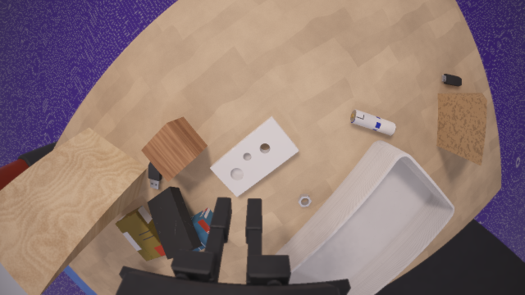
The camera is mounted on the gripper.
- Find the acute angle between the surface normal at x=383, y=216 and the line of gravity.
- 0°
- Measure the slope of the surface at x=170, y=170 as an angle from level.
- 0°
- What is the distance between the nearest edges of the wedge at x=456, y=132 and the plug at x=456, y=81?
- 0.9 centimeters
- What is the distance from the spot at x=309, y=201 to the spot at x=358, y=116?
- 10.3 centimeters
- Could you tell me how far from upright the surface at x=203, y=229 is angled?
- 90°
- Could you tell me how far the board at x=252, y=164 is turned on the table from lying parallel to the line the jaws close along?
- 41°
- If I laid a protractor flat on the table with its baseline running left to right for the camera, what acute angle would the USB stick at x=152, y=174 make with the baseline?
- 78°
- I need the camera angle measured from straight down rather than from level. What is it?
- 15°
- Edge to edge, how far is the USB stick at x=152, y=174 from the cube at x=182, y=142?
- 1.6 centimeters
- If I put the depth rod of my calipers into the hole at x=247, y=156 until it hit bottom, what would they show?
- 0.7 centimeters
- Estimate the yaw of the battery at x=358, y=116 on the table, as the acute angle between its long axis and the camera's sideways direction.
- 14°
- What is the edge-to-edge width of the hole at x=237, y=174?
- 1.4 centimeters
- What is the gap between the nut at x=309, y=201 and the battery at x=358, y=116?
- 9.0 centimeters
